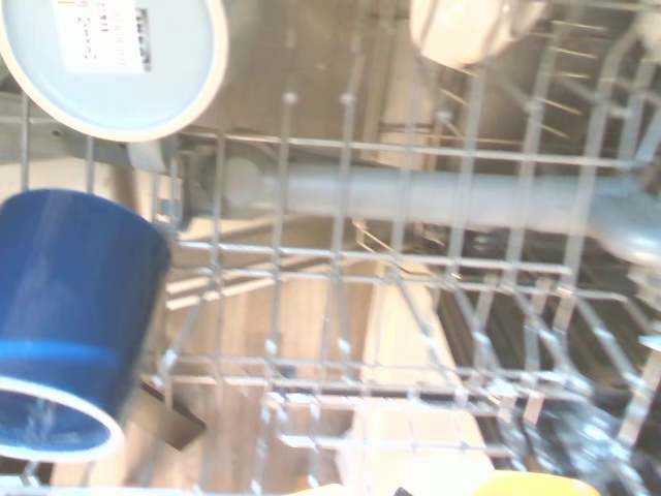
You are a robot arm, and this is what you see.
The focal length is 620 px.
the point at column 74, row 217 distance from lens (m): 0.268
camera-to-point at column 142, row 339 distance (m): 0.277
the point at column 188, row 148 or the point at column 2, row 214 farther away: point at column 188, row 148
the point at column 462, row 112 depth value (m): 0.655
